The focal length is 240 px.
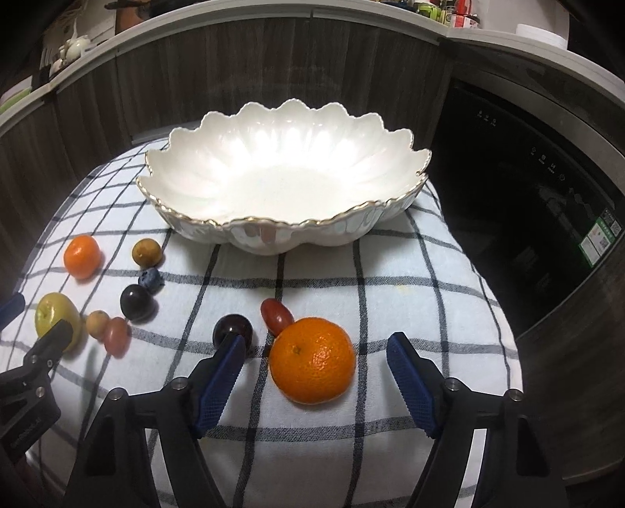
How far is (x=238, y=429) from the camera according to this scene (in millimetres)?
108

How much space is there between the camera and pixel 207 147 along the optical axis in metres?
0.256

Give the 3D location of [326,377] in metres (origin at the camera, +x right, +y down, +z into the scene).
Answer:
(0.005, 0.050, 0.103)

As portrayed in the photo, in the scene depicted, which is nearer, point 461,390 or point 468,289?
point 461,390

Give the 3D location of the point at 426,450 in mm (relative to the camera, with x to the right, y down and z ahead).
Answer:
(64, 105, 99)

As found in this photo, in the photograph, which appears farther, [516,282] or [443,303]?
[516,282]

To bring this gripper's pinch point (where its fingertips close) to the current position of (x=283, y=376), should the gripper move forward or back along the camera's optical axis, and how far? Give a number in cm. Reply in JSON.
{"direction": "back", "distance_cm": 2.2}

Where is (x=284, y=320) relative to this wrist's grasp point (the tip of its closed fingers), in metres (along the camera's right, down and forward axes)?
(-0.020, -0.006, 0.012)

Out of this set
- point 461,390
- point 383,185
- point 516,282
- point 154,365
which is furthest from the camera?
point 516,282

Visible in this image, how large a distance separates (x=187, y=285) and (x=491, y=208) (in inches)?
22.11

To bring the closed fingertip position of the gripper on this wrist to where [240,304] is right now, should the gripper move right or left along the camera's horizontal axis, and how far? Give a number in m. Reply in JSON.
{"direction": "left", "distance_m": 0.054}

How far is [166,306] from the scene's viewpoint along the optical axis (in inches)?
6.06

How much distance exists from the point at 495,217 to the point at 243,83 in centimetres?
70.7

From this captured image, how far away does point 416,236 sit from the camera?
0.684ft

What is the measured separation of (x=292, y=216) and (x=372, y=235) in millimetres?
73

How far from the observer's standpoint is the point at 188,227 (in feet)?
0.435

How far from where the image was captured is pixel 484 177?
1.372ft

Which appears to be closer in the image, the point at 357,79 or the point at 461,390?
the point at 461,390

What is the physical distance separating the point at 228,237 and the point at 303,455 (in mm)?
131

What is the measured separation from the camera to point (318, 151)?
0.298 metres

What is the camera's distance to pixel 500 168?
36.1 centimetres

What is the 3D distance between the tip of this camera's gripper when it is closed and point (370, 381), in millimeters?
43

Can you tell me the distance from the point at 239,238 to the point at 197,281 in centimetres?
6.7

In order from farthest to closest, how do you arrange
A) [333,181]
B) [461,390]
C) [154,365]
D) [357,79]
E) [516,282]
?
[357,79] > [516,282] > [333,181] > [154,365] > [461,390]

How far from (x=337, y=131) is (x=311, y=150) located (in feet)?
0.150

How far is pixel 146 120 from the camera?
50.5 centimetres

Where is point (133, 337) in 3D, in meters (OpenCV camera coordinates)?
(-0.133, 0.049, 0.133)
